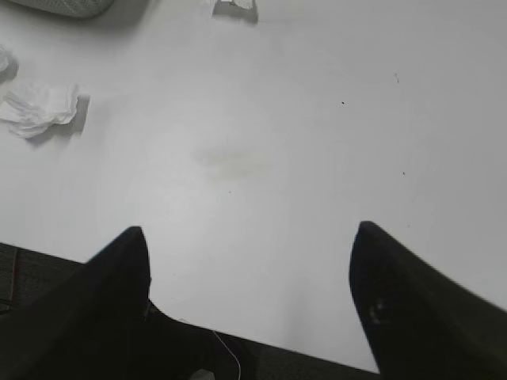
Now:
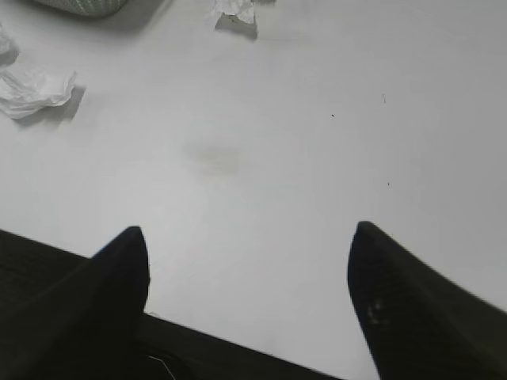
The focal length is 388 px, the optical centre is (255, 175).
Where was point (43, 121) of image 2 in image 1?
[54, 138]
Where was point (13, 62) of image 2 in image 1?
[14, 76]
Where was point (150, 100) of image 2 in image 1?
[154, 105]
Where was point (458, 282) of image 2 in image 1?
[475, 270]
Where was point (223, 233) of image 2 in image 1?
[240, 238]
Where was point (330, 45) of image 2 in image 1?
[336, 21]
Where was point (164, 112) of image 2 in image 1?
[170, 117]
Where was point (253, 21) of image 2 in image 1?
[252, 5]
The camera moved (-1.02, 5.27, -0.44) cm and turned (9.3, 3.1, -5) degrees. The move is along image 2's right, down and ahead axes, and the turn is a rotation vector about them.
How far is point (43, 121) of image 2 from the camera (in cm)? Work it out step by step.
Same point in image 1: (54, 138)
Lens distortion: small
Corrected for the turn = (54, 138) rotated by (-9.3, -3.1, 5) degrees = (29, 182)
Parallax in y = 182 − 121 = 61 px
Pixels from centre = 182 − 175 = 7 px
Depth = (focal length × move down − pixels from centre × move ahead) ÷ parallax = (388 × 5.27 − 7 × (-0.44)) ÷ 61 = (2044.76 − (-3.08)) ÷ 61 = 2047.84 ÷ 61 = 33.6 cm
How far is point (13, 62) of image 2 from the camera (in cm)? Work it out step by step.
Same point in image 1: (14, 76)
Lens distortion: small
Corrected for the turn = (14, 76) rotated by (-9.3, -3.1, 5) degrees = (-1, 117)
Parallax in y = 117 − 62 = 55 px
Pixels from centre = 117 − 175 = -58 px
Depth = (focal length × move down − pixels from centre × move ahead) ÷ parallax = (388 × 5.27 − (-58) × (-0.44)) ÷ 55 = (2044.76 − 25.52) ÷ 55 = 2019.24 ÷ 55 = 36.7 cm
